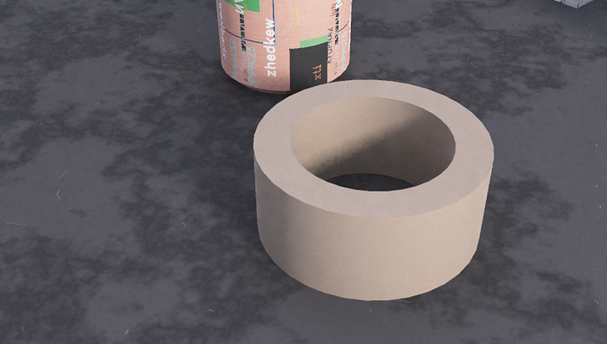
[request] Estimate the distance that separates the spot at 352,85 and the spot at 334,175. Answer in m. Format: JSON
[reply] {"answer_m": 0.050}
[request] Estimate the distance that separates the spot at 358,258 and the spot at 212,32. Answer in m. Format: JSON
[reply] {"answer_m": 0.275}
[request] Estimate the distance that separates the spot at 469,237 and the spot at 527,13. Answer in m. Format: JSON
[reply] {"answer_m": 0.284}
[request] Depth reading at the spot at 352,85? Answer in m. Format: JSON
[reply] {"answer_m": 0.385}
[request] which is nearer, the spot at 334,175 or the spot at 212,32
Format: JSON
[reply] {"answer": "spot at 334,175"}
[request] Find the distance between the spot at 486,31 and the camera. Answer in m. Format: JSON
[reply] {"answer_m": 0.538}
